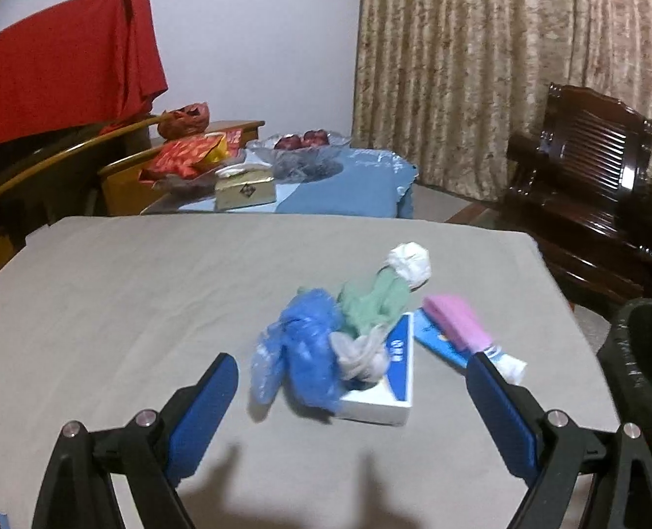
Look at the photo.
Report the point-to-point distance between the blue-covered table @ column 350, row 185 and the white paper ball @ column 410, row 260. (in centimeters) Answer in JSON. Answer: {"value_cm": 37.7}
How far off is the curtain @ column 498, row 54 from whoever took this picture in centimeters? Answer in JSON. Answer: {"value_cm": 140.4}
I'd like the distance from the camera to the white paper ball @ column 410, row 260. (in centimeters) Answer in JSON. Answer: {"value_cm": 33.2}
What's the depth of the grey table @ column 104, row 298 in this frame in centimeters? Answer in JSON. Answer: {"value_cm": 34.8}
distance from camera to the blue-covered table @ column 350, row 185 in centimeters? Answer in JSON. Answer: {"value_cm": 66.4}
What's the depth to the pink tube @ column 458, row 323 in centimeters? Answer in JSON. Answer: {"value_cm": 26.1}
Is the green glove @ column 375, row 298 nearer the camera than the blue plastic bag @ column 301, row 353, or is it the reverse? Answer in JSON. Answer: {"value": "blue plastic bag"}
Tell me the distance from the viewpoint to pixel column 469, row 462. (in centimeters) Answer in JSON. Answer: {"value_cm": 16.9}
